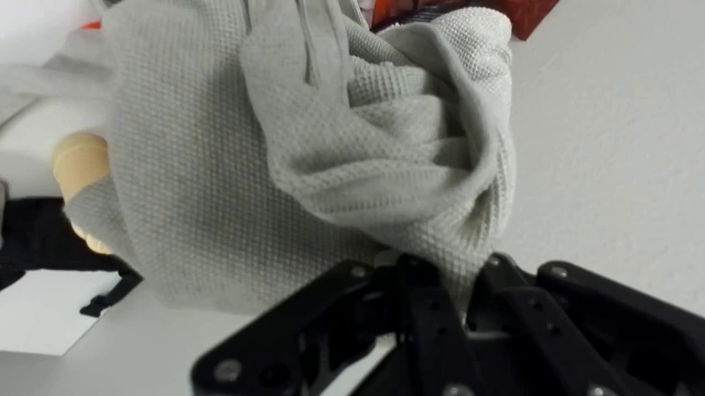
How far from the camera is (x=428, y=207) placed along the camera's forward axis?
125mm

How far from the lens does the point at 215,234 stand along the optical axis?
0.144 metres

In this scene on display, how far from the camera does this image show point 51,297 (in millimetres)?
874

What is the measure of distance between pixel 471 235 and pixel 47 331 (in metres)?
1.127

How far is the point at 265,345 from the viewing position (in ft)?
0.296

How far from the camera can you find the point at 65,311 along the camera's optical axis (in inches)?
36.35

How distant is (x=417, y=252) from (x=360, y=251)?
27 millimetres

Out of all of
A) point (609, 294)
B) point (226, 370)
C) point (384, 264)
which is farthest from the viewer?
point (384, 264)

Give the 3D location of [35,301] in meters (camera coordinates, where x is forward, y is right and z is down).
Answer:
(0.854, -0.674, 0.215)

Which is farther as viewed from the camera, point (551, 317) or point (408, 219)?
point (408, 219)

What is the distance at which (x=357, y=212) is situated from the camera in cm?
12.6

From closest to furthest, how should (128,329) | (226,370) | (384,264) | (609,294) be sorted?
(226,370) → (609,294) → (384,264) → (128,329)

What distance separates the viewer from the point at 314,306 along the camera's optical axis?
4.08 inches

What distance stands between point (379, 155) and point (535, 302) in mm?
61

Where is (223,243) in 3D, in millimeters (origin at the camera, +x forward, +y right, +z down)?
(145, -47, 16)

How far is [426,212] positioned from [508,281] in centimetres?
3.1

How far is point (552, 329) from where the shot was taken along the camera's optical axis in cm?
8.9

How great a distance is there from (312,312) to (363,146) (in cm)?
5.4

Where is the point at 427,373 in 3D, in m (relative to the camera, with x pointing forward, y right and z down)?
(0.074, 0.013, 0.032)

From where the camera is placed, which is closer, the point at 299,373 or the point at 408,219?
the point at 299,373

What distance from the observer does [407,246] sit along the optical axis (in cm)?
12.9

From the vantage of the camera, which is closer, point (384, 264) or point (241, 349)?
point (241, 349)
